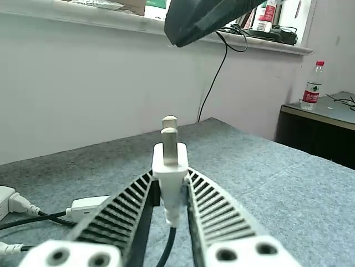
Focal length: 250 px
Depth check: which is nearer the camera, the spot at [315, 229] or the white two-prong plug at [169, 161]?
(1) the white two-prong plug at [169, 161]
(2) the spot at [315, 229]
1
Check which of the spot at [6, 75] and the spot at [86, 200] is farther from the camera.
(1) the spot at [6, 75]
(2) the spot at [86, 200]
1
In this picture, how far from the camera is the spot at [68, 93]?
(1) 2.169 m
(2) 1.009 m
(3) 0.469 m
3
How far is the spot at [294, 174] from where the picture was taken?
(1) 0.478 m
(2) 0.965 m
1
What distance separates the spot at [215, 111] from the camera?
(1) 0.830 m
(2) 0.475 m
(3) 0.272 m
1
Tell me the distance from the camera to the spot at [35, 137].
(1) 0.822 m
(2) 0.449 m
2
